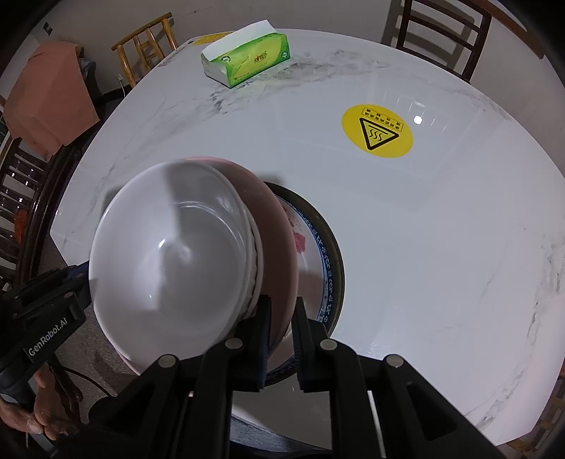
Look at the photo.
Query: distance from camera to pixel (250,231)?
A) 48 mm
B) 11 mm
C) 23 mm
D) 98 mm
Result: D) 98 mm
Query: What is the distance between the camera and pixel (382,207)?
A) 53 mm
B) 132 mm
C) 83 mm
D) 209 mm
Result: D) 209 mm
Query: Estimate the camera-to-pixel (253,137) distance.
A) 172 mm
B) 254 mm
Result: B) 254 mm
